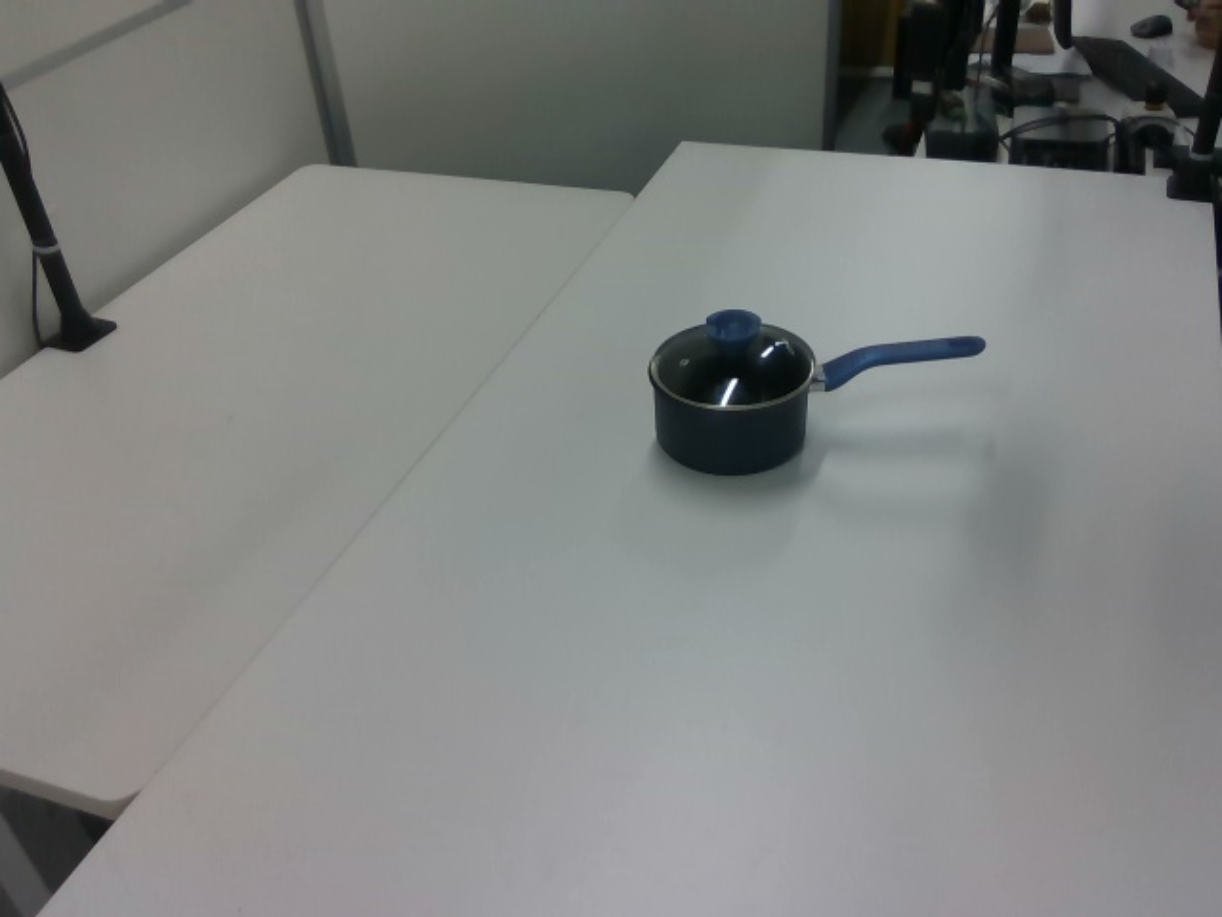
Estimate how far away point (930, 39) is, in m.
0.96
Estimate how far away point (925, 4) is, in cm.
95.5
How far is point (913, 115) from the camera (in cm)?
101.8
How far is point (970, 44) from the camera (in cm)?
105.8
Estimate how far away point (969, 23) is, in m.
1.03
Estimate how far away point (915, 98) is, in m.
1.01
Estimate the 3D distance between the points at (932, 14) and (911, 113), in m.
0.09
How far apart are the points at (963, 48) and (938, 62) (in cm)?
9.6
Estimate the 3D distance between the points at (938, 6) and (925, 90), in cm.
7.2
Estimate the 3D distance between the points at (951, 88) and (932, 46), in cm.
13.5
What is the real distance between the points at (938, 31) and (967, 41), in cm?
11.5
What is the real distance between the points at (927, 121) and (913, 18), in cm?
9.4
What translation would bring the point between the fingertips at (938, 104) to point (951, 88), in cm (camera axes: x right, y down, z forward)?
2.1, -2.3, 3.0
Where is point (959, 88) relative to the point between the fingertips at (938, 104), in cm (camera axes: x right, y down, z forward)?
2.7, -2.2, 2.6
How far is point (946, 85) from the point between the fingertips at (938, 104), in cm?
4.4
